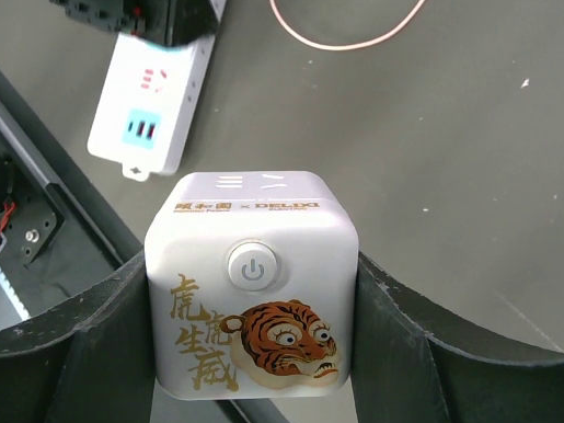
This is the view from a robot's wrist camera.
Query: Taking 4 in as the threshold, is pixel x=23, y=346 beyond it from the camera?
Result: no
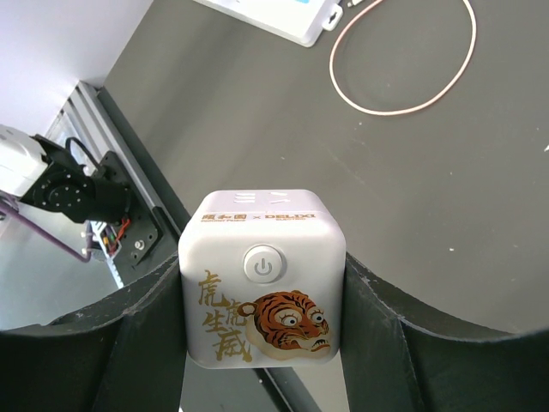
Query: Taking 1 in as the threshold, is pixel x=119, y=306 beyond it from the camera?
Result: yes
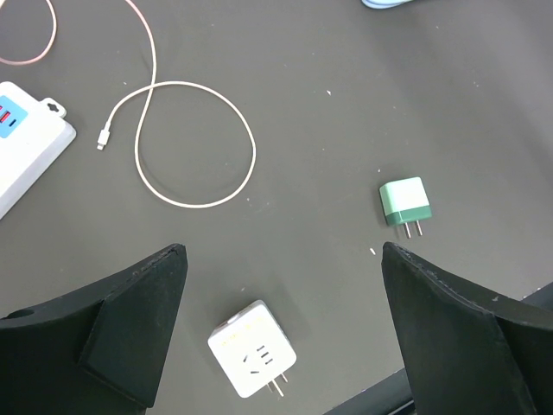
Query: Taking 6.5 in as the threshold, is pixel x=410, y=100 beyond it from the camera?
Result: yes
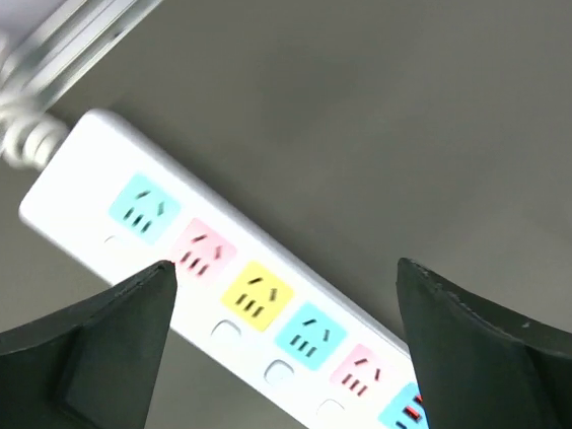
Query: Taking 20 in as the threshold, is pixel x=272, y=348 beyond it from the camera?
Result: no
